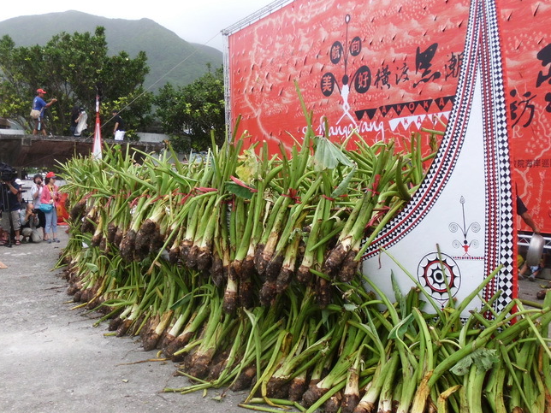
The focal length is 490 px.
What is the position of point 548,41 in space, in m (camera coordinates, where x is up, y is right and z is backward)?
(1.78, 2.94, -5.19)

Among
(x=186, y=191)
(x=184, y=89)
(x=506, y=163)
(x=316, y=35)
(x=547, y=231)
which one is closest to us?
(x=506, y=163)

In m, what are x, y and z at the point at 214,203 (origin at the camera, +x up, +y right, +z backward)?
(0.02, -0.42, -3.36)

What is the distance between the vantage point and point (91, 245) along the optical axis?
207 inches

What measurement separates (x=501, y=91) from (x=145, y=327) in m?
3.16

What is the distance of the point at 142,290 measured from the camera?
170 inches

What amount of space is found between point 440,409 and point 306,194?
1360 millimetres

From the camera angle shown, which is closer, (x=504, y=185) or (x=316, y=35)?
(x=504, y=185)

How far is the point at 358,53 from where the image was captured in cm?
742

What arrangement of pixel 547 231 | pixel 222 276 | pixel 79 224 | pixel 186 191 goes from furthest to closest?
pixel 79 224
pixel 547 231
pixel 186 191
pixel 222 276

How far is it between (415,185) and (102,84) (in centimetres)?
2186

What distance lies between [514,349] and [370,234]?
979 mm

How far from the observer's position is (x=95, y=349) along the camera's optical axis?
12.8ft

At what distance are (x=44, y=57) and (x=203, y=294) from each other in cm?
2255

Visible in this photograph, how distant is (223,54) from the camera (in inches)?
443

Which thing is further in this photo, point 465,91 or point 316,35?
point 316,35

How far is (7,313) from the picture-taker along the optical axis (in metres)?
5.00

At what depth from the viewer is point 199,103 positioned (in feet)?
74.6

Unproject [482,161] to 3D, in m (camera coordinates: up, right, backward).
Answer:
(0.24, 1.09, -2.55)

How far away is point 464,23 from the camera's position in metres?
5.91

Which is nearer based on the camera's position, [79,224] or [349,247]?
[349,247]

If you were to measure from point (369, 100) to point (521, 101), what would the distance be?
2252mm

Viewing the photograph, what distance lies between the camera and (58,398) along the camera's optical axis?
3005 millimetres
